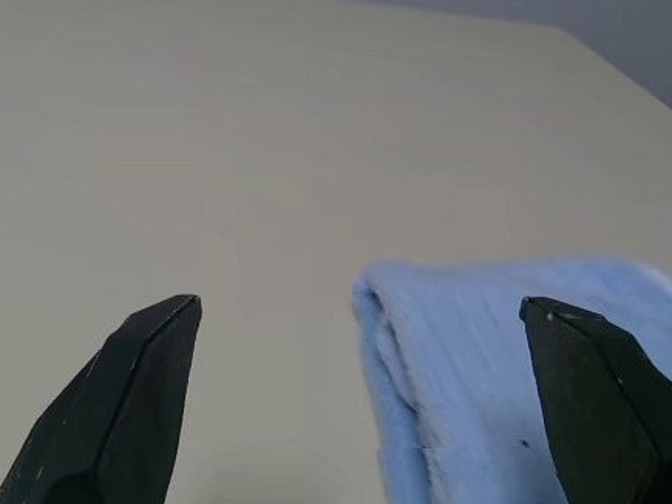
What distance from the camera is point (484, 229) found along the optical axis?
34.2cm

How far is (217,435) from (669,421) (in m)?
0.14

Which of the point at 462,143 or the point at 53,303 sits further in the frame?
the point at 462,143

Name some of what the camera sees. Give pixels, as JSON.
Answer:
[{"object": "folded light blue cloth", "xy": [482, 381]}]

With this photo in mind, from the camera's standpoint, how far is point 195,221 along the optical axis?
30.0 centimetres

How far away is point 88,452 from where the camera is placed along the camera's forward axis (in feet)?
0.26

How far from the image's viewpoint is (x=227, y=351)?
0.739 feet

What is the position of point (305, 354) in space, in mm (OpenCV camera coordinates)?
(-12, 39, 231)

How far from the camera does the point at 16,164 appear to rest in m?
0.32

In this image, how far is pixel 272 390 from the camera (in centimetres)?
21.2

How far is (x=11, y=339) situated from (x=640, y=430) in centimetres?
20.1

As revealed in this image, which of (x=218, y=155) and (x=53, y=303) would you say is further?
(x=218, y=155)

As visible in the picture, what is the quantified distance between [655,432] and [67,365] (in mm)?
183

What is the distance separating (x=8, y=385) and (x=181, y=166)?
18.5 centimetres

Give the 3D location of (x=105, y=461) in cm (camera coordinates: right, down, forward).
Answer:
(-3.1, 2.8, 8.0)

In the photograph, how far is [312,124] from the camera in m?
0.44

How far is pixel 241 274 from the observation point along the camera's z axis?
0.879ft

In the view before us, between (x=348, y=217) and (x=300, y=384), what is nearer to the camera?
(x=300, y=384)
